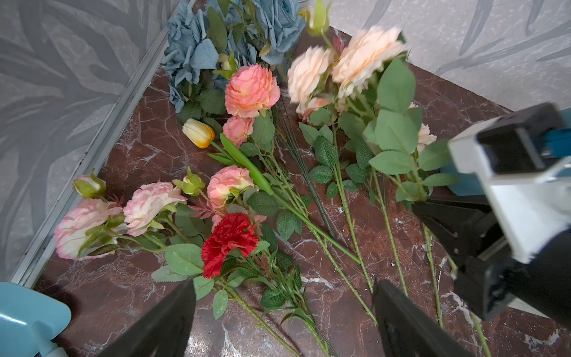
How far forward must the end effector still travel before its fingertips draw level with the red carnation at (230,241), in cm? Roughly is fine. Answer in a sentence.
Along the tool axis, the red carnation at (230,241) sits beyond the tool tip by 9 cm.
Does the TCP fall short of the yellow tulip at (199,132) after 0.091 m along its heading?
Yep
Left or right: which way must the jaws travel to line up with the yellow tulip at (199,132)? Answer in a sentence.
Horizontally, the yellow tulip at (199,132) is offset from the gripper to the left.
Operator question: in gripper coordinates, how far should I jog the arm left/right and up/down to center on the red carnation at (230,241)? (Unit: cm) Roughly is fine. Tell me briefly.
You'd move 6 cm to the left and 6 cm down.
